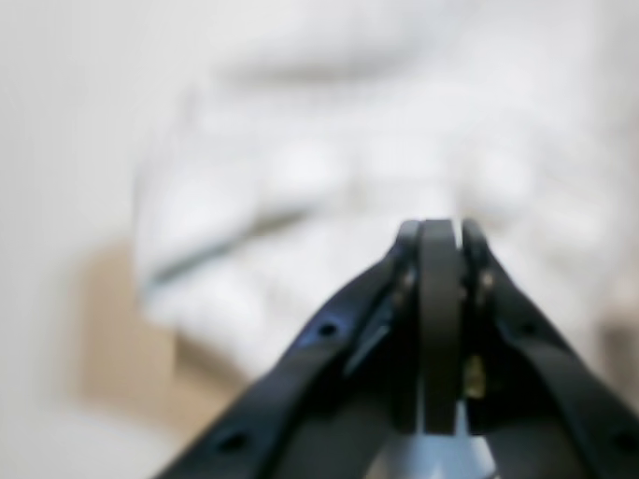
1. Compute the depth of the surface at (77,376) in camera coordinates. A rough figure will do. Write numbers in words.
eighteen centimetres
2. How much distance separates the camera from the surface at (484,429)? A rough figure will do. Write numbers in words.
nine centimetres
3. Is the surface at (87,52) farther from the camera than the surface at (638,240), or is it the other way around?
the surface at (87,52)
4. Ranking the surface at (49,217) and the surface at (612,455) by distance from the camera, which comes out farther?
the surface at (49,217)
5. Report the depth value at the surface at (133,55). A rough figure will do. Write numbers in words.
twenty-two centimetres
